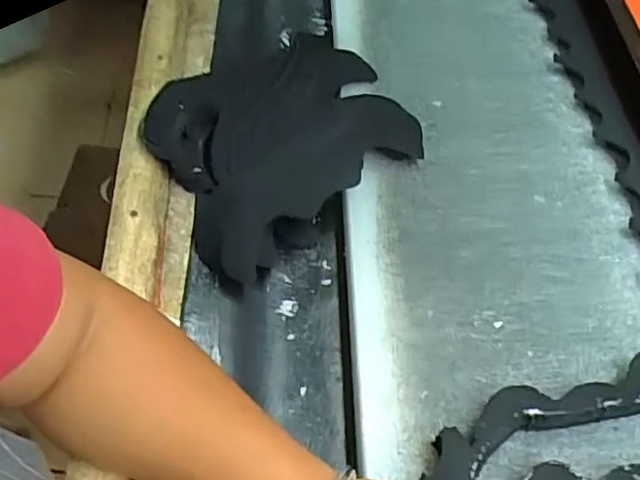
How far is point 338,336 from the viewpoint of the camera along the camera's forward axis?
1.741ft

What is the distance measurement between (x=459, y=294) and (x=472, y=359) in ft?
0.190

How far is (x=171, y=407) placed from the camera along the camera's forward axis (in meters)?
0.380

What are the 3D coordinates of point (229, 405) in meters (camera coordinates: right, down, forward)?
(-0.058, 0.107, 0.401)

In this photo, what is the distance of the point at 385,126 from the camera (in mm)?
603

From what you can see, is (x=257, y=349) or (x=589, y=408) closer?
(x=589, y=408)

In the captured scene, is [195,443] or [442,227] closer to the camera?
[195,443]

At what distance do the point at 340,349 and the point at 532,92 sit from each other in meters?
0.359

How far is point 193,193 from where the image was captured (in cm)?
57.1

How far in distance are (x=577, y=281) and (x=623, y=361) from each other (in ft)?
0.257

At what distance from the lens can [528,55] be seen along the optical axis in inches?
28.39

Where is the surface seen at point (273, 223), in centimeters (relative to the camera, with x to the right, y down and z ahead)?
(-4.0, -1.5, 54.5)

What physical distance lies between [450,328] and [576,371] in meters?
0.105

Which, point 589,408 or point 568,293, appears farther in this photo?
point 568,293

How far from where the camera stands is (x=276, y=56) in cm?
67.1

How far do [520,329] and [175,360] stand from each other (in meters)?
0.287

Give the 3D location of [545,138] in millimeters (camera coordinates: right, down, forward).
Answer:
(230, -104, 635)

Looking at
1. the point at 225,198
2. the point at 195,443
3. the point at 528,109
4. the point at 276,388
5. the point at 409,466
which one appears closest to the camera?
the point at 195,443

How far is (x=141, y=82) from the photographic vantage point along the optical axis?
57.6cm

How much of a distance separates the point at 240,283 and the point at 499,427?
0.769 ft

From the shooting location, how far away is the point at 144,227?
0.516 metres

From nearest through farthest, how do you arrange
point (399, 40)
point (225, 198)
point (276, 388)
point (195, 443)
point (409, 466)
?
point (195, 443) → point (409, 466) → point (276, 388) → point (225, 198) → point (399, 40)

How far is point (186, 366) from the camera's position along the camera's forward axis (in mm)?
398
